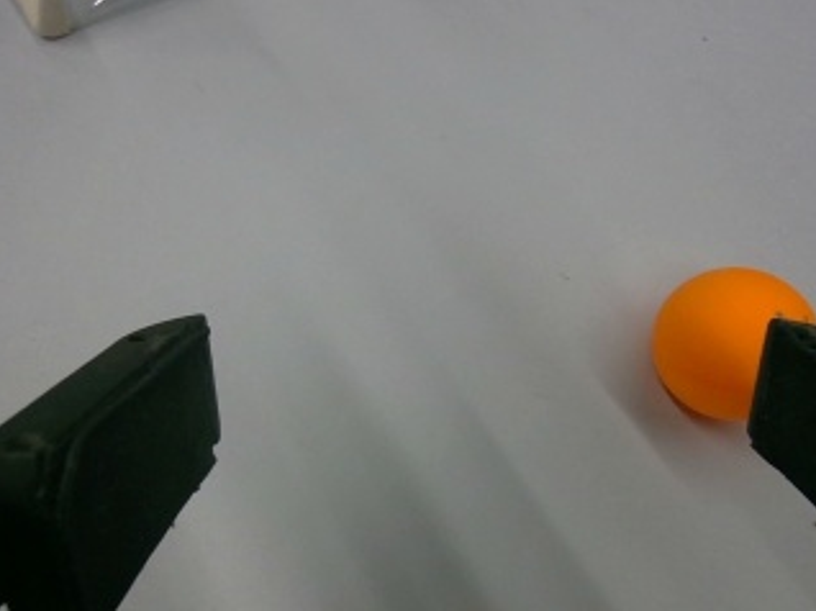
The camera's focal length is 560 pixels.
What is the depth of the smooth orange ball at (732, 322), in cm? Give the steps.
True size ≈ 3.9 cm
Opposite edges: (678, 399), (767, 273)
Apparent size = sqrt((767 - 678)^2 + (399 - 273)^2) = 154 px
Distance = focal length * true size / apparent size = 560 * 3.9 / 154 = 14.2 cm
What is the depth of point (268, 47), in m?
0.212
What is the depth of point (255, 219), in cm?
17.8
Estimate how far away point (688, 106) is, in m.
0.211
